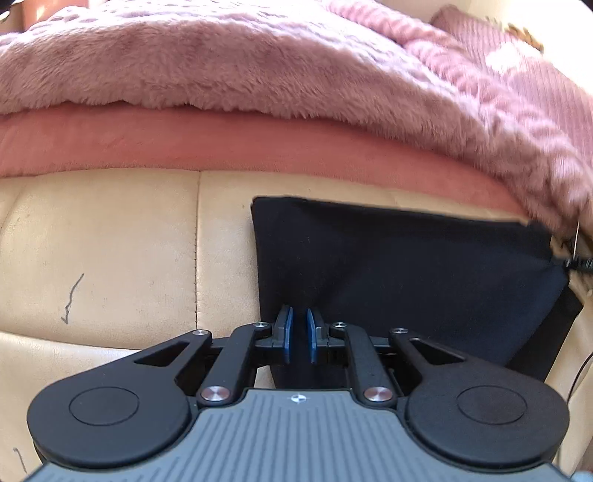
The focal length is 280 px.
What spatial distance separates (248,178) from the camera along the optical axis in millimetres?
227

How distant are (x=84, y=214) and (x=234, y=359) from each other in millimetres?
170

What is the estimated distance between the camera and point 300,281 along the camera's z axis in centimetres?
17.2

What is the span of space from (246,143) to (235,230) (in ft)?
0.294

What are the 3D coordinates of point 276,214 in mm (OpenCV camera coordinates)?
(-15, -23, 187)

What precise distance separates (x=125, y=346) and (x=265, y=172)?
6.97 inches

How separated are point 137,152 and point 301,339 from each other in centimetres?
19.7

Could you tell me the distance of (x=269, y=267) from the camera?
17.0 centimetres

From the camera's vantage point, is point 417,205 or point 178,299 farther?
point 417,205

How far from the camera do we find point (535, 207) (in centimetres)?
37.2

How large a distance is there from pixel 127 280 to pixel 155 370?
0.346 ft

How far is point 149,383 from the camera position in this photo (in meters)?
0.061

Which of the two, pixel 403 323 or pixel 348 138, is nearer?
pixel 403 323

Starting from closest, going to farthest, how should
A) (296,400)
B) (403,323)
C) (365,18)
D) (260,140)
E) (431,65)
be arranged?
(296,400) < (403,323) < (260,140) < (431,65) < (365,18)

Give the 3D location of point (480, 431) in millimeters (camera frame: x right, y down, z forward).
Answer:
(43, 43, 45)

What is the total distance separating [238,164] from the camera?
0.229 meters

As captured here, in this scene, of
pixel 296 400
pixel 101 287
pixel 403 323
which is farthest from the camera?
pixel 403 323

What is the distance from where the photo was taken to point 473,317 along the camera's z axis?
0.196 m

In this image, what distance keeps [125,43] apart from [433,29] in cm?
119.9

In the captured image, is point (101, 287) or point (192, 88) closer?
point (101, 287)

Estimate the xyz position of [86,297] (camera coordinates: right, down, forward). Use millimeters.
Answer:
(-129, 30, 133)

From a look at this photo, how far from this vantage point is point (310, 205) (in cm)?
19.7

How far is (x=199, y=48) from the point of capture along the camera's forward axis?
0.184 m
